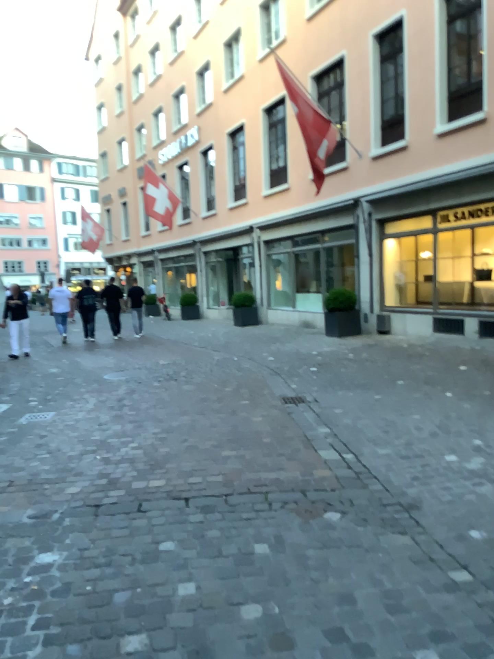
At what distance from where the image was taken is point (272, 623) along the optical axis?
209 centimetres

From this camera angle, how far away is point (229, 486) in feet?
11.5

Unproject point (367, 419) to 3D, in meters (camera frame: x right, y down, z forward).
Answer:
(1.10, 0.88, 4.87)

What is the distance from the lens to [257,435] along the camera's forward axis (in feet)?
15.2

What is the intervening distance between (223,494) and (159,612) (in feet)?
4.10

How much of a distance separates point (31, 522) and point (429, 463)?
264 cm

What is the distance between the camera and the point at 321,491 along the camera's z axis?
3.41 m

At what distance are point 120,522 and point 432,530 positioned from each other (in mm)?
1688

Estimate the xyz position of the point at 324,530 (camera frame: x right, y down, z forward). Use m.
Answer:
(0.42, 1.11, 2.88)

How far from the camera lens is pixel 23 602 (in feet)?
7.43

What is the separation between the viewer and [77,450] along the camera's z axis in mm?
4449

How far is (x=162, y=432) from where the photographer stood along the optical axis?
4816 mm

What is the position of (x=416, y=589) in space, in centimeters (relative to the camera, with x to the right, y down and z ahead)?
(73, 114, 231)

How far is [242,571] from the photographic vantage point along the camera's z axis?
8.03 ft

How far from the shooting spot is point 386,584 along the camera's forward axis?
235 cm
